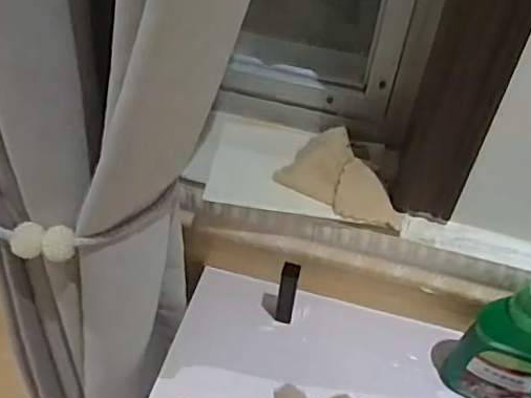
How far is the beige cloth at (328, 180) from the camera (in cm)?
63.4
